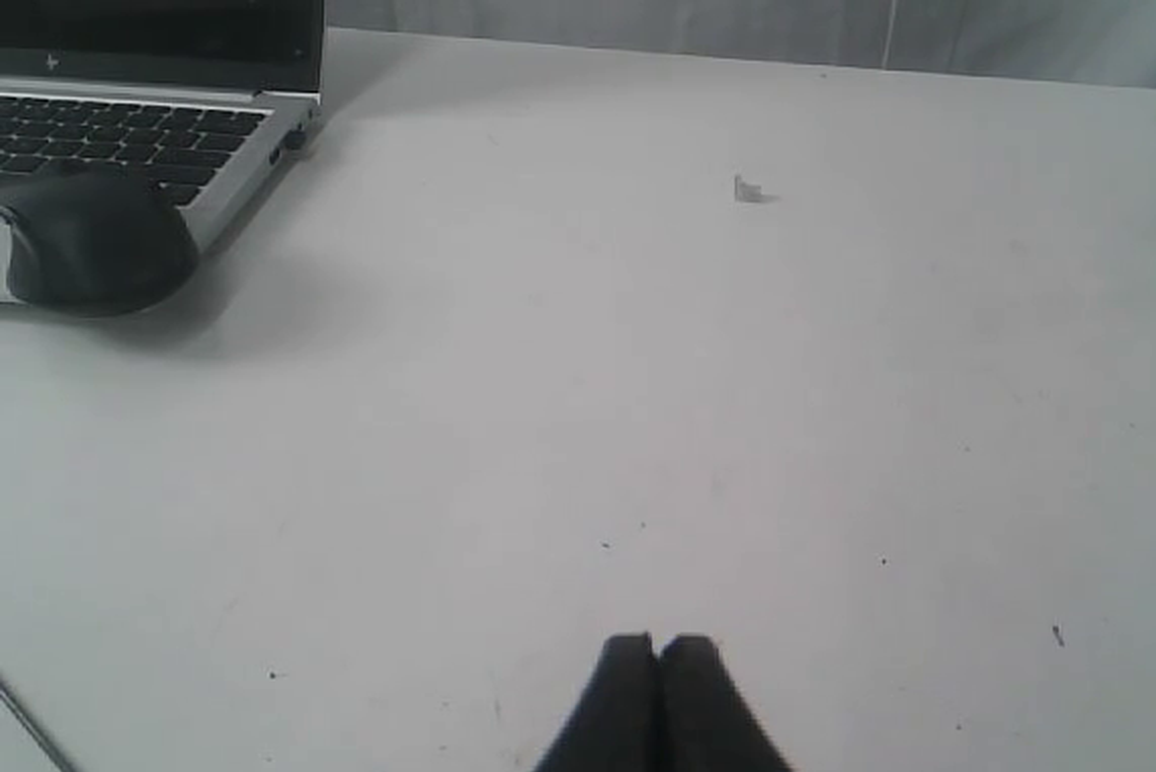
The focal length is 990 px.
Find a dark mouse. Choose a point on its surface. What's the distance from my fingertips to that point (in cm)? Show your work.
Where the fingertips would meet: at (658, 707), depth: about 12.0 cm
Dark mouse: at (92, 240), depth: about 36.6 cm
Ahead = object depth - fingertip depth = 36.6 - 12.0 = 24.6 cm
Right of the fingertips: about -20.2 cm
Down from the fingertips: about -10.5 cm
Distance = sqrt(ahead^2 + right^2 + down^2) = sqrt(24.6^2 + (-20.2)^2 + (-10.5)^2) = 33.5 cm
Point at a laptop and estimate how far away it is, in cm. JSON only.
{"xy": [150, 104], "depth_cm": 51.3}
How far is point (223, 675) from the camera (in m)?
0.270
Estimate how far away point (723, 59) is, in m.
0.674
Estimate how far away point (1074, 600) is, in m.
0.307
